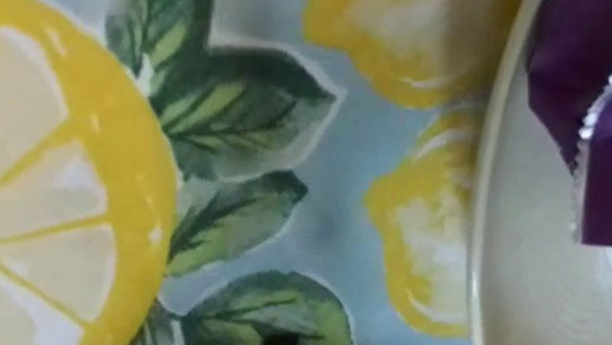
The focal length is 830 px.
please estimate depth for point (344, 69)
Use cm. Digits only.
19.3
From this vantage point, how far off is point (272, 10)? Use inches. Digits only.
7.0
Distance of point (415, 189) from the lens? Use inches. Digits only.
8.4
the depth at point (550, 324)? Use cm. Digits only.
25.4
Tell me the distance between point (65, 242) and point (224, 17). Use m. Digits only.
0.054
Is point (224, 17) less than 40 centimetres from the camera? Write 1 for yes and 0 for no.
1
